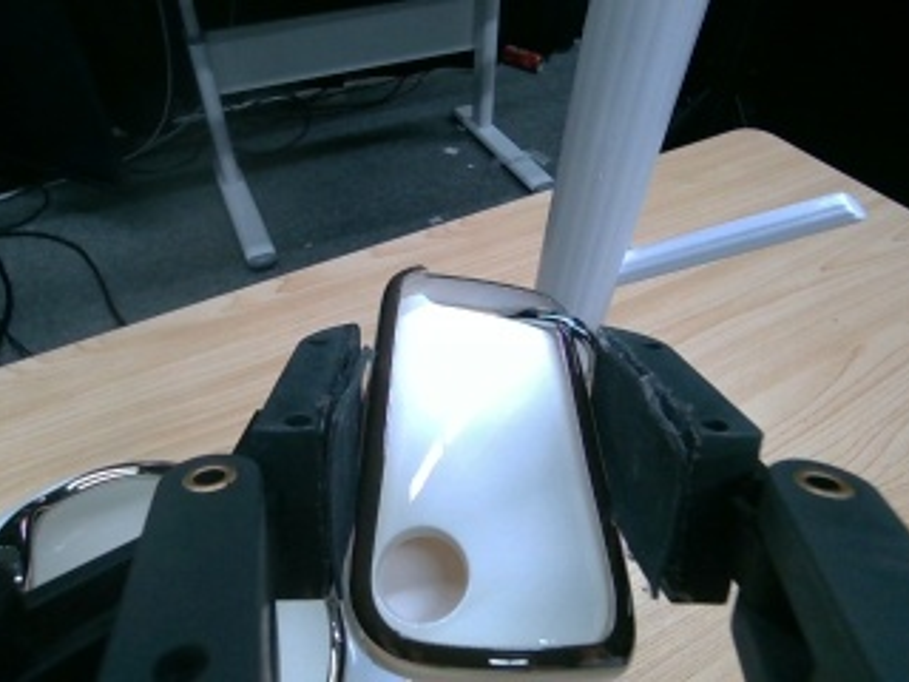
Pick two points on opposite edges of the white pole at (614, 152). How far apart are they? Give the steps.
Real size: about 1.8 cm
Endpoints: (565, 136), (651, 164)
Size in the image = sqrt((651 - 565)^2 + (164 - 136)^2) = 90 px
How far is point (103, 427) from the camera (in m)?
0.353
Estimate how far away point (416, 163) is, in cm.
173.6
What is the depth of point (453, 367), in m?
0.090
